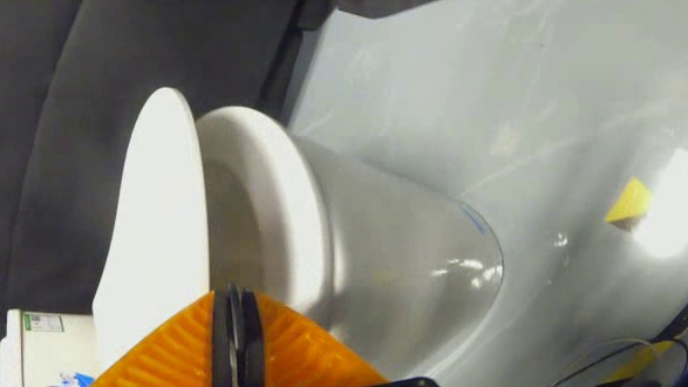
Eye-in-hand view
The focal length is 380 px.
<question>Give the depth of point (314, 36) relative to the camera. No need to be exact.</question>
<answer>~1056mm.</answer>
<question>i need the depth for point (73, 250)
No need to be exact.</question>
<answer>~826mm.</answer>
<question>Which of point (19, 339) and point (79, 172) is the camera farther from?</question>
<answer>Point (79, 172).</answer>
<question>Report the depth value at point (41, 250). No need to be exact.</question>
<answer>~755mm.</answer>
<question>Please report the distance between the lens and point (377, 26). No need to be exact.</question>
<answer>~898mm.</answer>
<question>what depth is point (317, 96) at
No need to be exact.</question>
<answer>~1008mm.</answer>
